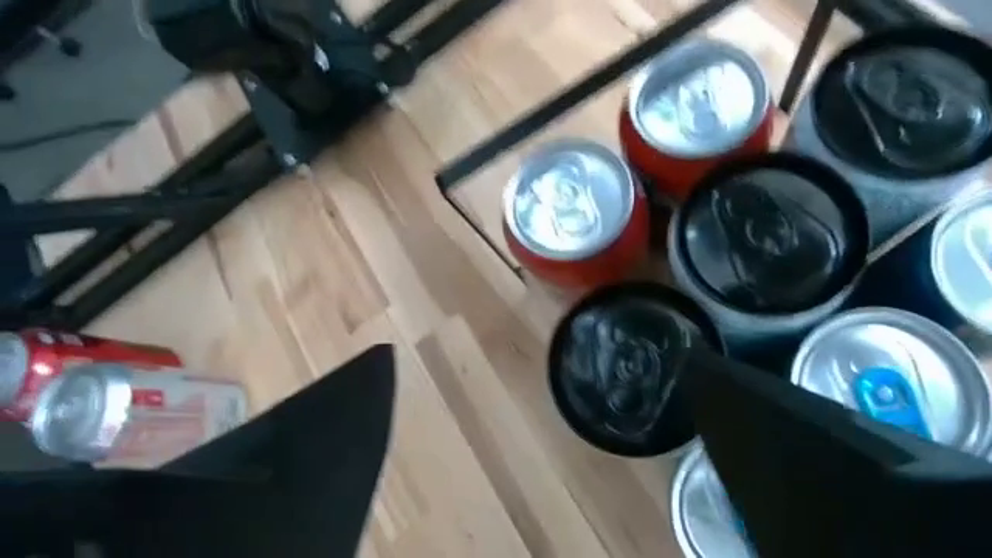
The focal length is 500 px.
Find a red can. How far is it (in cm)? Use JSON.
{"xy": [39, 351], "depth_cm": 33.9}
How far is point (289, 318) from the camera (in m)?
0.432
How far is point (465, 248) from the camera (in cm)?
40.2
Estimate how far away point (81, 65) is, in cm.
208.7
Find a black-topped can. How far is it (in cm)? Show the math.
Position in the image: (769, 223)
Edges: (707, 309), (837, 176)
Span in pixels = √((837 - 707)² + (309 - 176)²) = 186 px
True span ≈ 5.7 cm
Distance = focal length · true span / span in pixels = 500 · 5.7 / 186 = 15.3 cm
